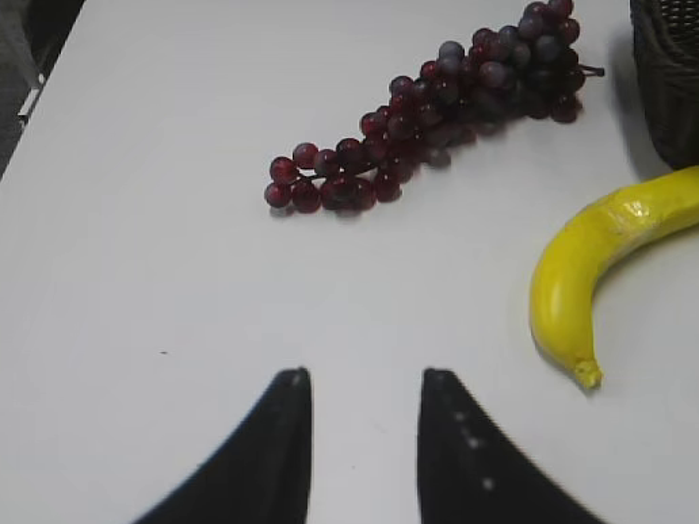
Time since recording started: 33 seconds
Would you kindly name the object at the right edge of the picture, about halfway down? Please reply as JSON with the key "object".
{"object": "banana"}
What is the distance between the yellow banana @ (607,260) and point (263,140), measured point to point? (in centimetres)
24.9
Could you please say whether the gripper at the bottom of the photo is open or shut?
It is open.
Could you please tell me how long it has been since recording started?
It has been 33 seconds since recording started.
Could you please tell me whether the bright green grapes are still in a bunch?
The grapes are in a bunch, but they are dark red and purple rather than bright green.
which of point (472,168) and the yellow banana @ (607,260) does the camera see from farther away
point (472,168)
